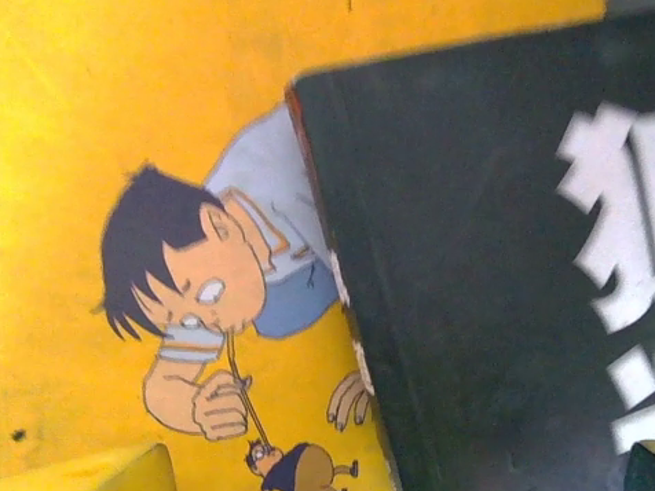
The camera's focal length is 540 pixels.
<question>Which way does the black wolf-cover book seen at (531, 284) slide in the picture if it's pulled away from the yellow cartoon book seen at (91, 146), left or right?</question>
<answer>right</answer>
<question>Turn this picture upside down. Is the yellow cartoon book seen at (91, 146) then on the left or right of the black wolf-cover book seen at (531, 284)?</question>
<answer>right</answer>
